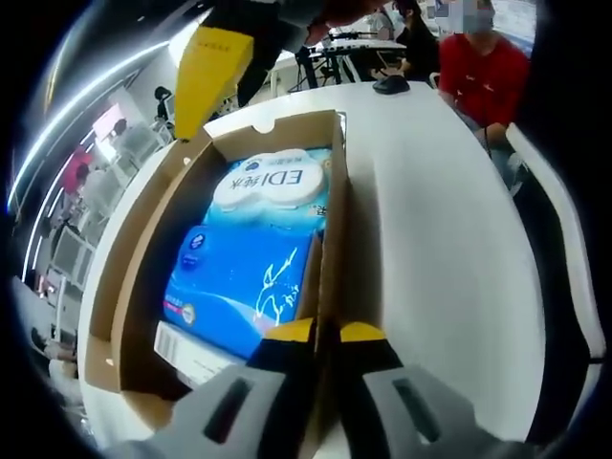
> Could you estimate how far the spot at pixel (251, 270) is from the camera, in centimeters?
Approximately 13.2 centimeters.
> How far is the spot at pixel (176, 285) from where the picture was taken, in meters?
I'd say 0.140 meters.
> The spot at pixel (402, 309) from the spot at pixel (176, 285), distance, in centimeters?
Close to 19.4 centimeters.
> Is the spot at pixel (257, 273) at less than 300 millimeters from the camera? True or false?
True
